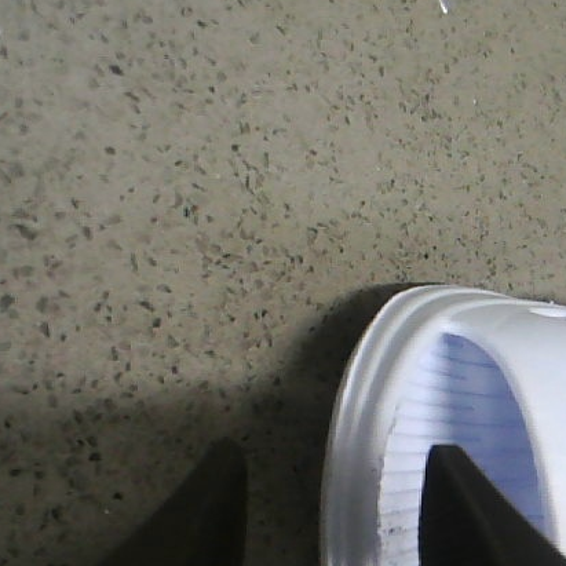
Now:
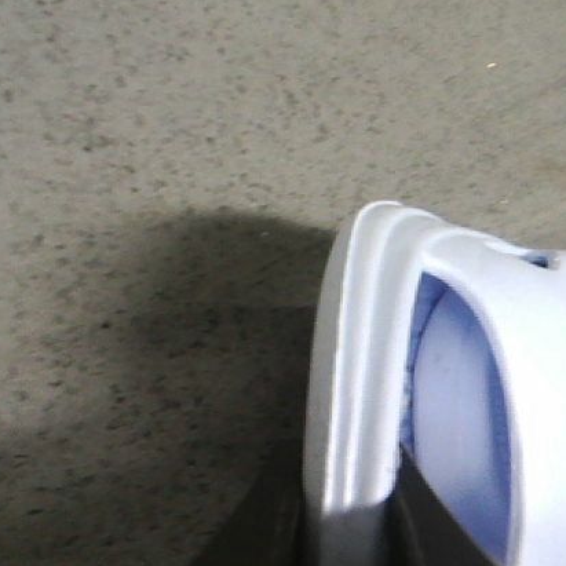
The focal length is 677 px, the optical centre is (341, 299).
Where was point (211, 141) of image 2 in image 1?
[498, 124]
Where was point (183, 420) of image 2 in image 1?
hidden
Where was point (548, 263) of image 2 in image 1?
moved
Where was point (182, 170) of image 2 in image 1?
[478, 144]
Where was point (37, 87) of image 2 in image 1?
[396, 66]
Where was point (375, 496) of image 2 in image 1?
moved
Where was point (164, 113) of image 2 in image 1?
[470, 97]
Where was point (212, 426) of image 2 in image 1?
hidden
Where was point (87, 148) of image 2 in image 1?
[422, 117]
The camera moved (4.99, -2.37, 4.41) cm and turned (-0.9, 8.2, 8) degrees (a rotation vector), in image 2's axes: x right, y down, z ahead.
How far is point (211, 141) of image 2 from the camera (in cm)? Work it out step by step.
Match in image 1: (498, 124)
Lens distortion: small
Without the rotation = (498, 124) rotated by (0.9, -8.2, -8) degrees = (373, 103)
Parallax in x = 373 - 211 = 162 px
Pixels from centre = 373 - 341 = 32 px
Depth = (focal length · move right - pixels from centre · move ahead) / parallax = (677 · 4.99 - 32 · 4.41) / 162 = (3378.23 - 141.12) / 162 = 3237.11 / 162 = 20.0 cm
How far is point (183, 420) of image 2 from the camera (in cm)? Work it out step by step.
Match in image 1: hidden, so can't triangulate
Estimated depth ≈ 16.9 cm
